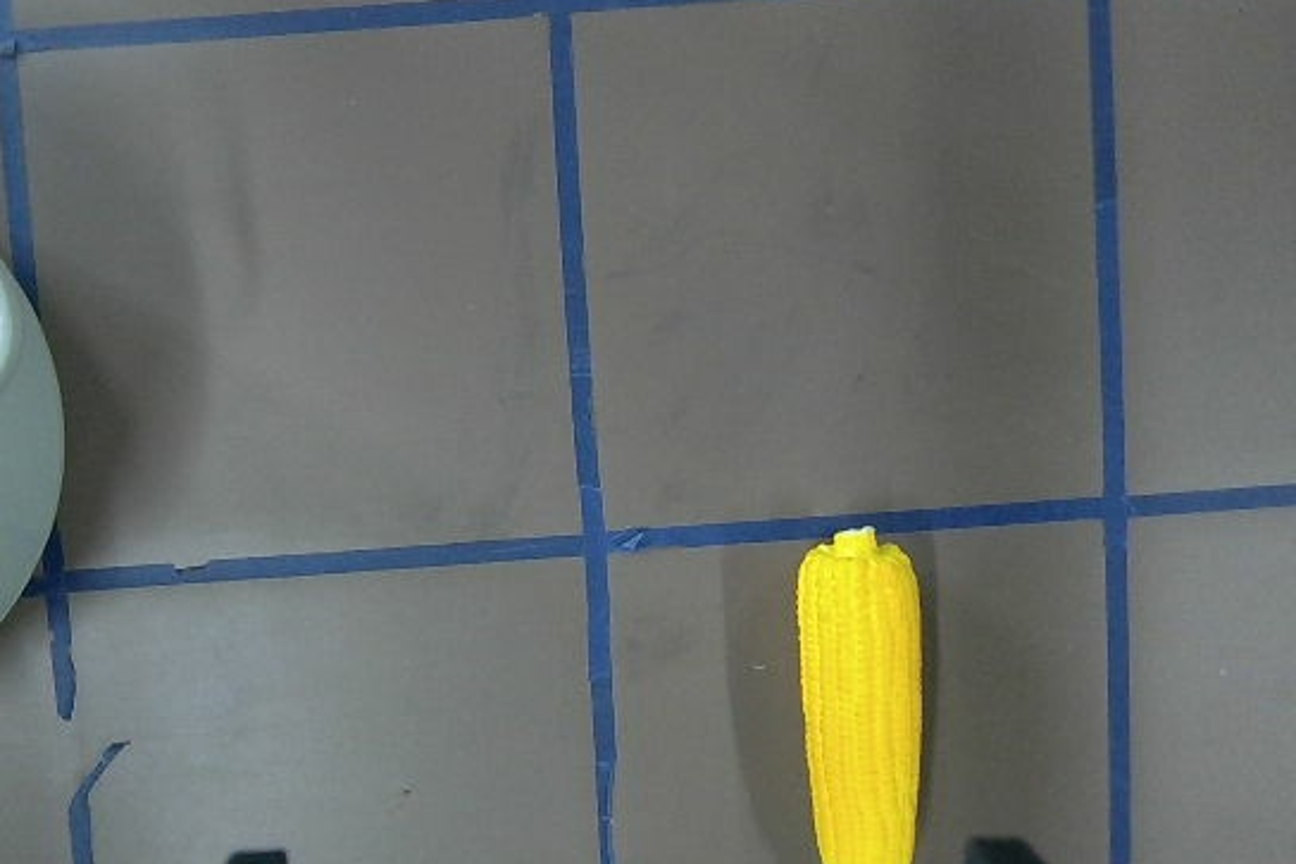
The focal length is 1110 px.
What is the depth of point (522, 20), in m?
0.478
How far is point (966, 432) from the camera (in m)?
0.494
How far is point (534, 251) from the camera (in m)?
0.487
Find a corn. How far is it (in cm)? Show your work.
Location: (858, 598)
Opposite edges: (805, 741), (920, 736)
Span in the image = √((920 − 805)² + (741 − 736)²) = 115 px
Physical span ≈ 4.7 cm
Depth = focal length × physical span ÷ span in the image = 1110 × 4.7 ÷ 115 = 45.4 cm
